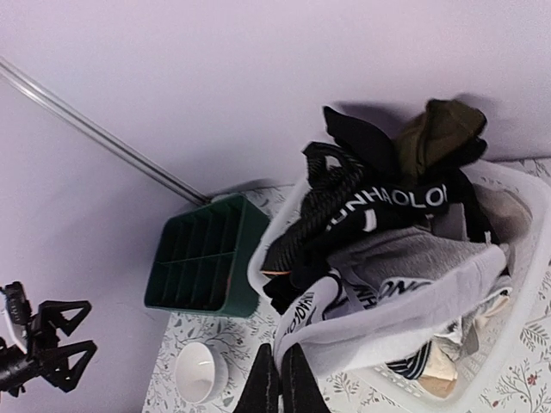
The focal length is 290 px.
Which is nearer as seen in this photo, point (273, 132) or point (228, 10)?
point (228, 10)

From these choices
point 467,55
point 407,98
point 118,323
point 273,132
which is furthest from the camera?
point 118,323

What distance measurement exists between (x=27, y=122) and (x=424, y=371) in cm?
83.7

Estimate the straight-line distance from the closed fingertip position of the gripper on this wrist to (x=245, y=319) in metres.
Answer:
0.464

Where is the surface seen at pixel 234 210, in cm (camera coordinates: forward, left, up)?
(59.9, 8.7, -1.1)

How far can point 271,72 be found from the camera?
34.9cm

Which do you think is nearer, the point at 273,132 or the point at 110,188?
the point at 273,132

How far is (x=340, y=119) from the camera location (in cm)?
32.7

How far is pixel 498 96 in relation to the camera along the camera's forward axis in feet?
0.846

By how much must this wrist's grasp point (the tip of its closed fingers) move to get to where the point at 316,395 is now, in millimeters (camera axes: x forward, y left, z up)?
(-32, -8, 5)

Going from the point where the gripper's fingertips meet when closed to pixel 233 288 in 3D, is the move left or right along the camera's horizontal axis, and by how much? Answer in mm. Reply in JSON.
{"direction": "left", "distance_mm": 74}

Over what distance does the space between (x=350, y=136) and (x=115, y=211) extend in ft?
1.984

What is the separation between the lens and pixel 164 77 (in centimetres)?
40.6

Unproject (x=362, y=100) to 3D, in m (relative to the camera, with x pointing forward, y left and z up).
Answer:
(0.346, -0.109, 0.133)

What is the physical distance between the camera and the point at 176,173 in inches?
28.86

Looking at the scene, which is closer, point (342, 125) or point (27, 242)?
point (342, 125)

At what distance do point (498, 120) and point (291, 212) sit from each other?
321 mm

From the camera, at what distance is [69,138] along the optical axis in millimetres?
570

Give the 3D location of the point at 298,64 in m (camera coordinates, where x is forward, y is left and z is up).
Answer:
(0.326, -0.026, 0.169)

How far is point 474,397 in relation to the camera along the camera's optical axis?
17.6 cm

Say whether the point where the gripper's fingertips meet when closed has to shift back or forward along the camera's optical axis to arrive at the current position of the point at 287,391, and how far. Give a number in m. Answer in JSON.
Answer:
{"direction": "back", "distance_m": 0.028}

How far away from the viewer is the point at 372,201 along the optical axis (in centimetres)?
28.7

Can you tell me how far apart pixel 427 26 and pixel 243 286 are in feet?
1.534

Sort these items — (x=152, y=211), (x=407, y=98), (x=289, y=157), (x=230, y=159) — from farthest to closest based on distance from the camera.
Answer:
(x=152, y=211) > (x=230, y=159) > (x=289, y=157) > (x=407, y=98)

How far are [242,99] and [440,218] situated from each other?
0.311 meters

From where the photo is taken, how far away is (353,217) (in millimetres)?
288

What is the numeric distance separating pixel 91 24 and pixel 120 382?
80.8 cm
